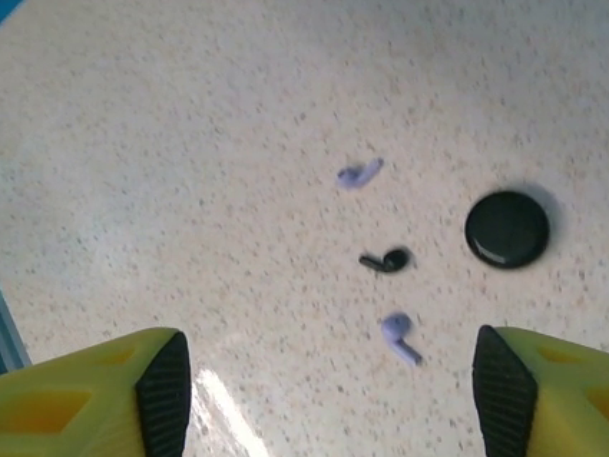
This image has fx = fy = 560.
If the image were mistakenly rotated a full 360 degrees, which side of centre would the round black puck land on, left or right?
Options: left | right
right
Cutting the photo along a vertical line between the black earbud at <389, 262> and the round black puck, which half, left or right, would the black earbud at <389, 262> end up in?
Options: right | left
left
